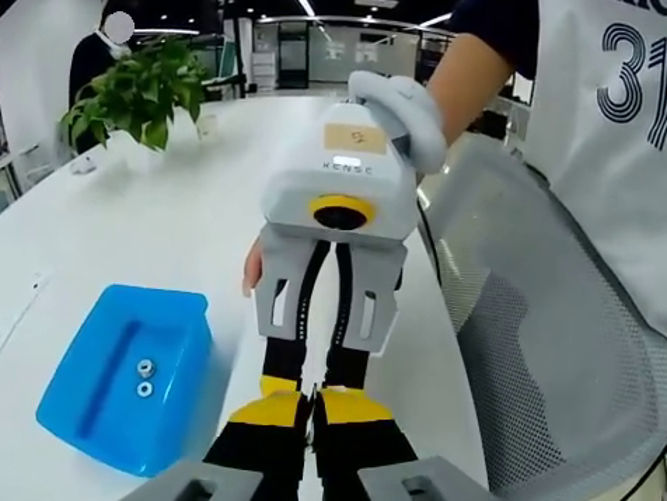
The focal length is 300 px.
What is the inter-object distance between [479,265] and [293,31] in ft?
22.381

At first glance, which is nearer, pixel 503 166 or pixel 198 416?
pixel 198 416

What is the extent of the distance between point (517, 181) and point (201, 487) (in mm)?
402

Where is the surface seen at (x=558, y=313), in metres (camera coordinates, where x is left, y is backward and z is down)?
(-0.220, -0.222, 0.058)

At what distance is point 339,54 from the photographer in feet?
17.843

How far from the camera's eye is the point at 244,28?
4998 mm

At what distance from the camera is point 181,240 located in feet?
1.295

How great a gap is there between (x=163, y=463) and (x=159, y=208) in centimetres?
45.0

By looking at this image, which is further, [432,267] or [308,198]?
[432,267]

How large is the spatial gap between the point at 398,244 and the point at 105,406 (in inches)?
11.10

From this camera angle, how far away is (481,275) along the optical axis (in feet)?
1.124

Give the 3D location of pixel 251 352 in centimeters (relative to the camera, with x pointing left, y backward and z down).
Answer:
(7.6, -25.9, 9.6)

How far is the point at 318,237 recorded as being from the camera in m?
0.164

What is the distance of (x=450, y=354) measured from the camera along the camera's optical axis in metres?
0.267

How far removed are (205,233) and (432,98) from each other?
14.88 inches

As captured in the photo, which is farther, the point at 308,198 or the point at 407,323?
the point at 407,323

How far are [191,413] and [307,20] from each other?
6981mm

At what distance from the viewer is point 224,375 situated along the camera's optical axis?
0.235m

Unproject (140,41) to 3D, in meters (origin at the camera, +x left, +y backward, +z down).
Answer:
(3.304, -3.435, -3.800)

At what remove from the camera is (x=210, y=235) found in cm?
40.9

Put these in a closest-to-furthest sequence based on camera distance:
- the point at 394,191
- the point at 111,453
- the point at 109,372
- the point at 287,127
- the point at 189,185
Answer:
the point at 394,191 → the point at 111,453 → the point at 109,372 → the point at 189,185 → the point at 287,127

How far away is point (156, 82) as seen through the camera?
0.467m

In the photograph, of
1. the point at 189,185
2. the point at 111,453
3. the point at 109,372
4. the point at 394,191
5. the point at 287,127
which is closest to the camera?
the point at 394,191
